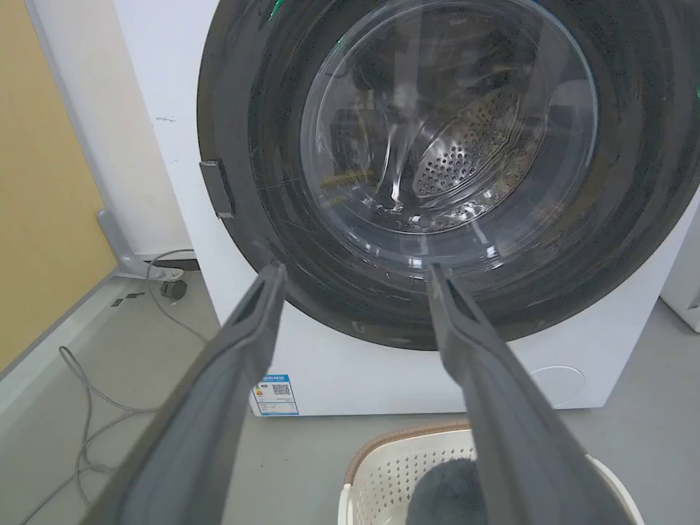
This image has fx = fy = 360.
I want to know how far the spot at pixel x=499, y=126 is from the camera.
The camera is 397mm from the spot at pixel x=499, y=126.
How much farther away does the spot at pixel x=512, y=30 sit than the spot at pixel x=613, y=22?
54mm.
I'd like to know which is nearer the camera: the spot at pixel x=173, y=95 or the spot at pixel x=399, y=311.
The spot at pixel x=173, y=95 is nearer.
So which is further, the spot at pixel x=161, y=203 or the spot at pixel x=254, y=48?
The spot at pixel x=161, y=203 is farther.
Tell me the distance between the spot at pixel x=399, y=311 and the spot at pixel x=173, y=95.
About 342mm apart.
